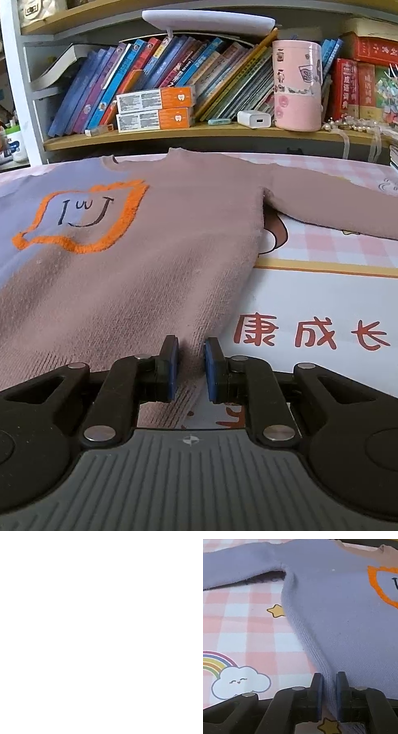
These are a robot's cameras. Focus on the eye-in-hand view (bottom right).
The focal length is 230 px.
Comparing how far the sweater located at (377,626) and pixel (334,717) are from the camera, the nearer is pixel (334,717).
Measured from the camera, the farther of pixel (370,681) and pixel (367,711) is pixel (370,681).
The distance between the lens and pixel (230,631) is 21.4 centimetres.
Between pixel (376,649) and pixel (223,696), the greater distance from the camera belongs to pixel (376,649).
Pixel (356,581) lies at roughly 30.0 centimetres from the camera.
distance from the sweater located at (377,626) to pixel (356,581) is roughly 9.4 centimetres
